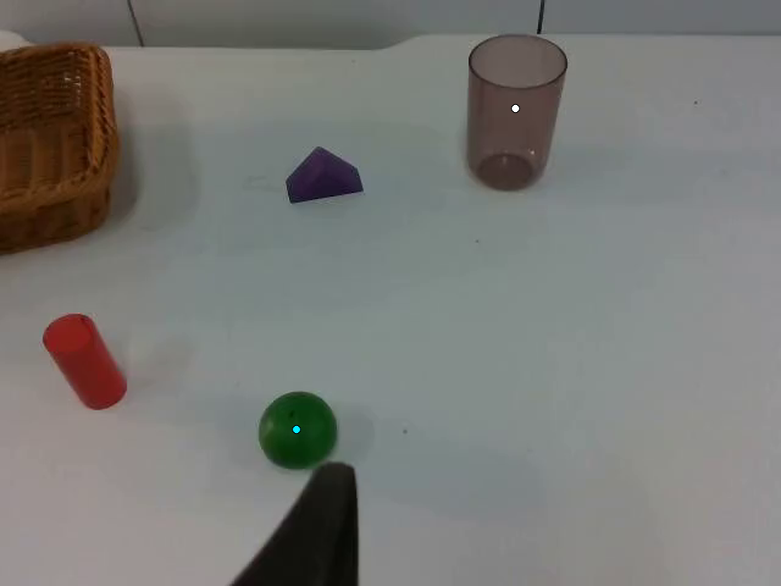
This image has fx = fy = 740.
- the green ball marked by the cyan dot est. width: 0.044 m
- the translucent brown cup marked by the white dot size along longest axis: 0.112 m
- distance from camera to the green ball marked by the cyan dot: 0.409 m
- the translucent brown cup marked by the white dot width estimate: 0.063 m
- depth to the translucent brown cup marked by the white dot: 0.515 m
